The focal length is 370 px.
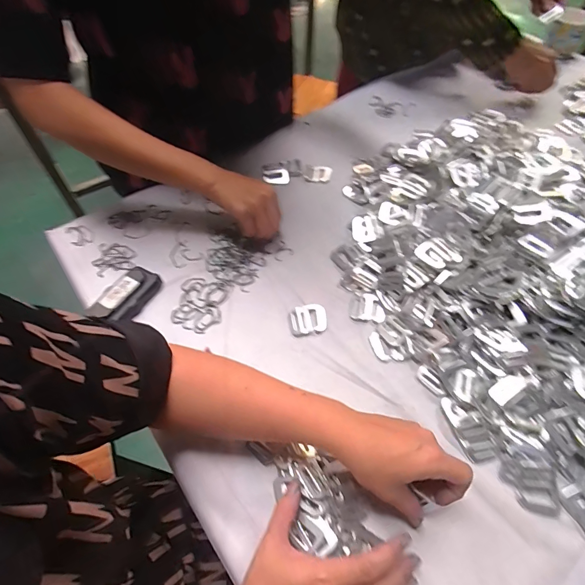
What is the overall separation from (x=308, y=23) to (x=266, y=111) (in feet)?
4.234

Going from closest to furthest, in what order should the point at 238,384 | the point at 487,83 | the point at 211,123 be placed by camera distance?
the point at 238,384 → the point at 211,123 → the point at 487,83

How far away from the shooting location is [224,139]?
0.669m

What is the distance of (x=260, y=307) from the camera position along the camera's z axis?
498mm

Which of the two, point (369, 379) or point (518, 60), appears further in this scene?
point (518, 60)

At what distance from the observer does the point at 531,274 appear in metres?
0.453

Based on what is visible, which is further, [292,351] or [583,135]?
[583,135]

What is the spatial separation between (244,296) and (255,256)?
0.069 metres

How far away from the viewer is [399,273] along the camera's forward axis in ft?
1.663

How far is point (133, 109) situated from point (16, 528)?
1.919 feet

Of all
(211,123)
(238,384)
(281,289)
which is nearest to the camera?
(238,384)

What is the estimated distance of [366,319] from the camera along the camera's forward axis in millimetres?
489

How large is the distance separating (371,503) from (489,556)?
0.115m

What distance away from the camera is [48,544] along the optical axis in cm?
19.9

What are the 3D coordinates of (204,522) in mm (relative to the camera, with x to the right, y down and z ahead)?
(-84, 220, 359)

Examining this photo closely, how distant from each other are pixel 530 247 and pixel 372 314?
207mm

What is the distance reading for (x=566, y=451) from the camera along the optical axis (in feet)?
1.269

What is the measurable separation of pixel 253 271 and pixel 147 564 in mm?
348

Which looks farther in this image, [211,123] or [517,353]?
[211,123]

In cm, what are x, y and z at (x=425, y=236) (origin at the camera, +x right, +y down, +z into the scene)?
(18.9, -8.0, 53.2)

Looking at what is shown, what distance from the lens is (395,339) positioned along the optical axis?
0.469 metres

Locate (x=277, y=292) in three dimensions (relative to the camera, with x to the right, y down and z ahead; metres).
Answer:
(-0.021, 0.000, 0.512)

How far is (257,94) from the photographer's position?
23.85 inches
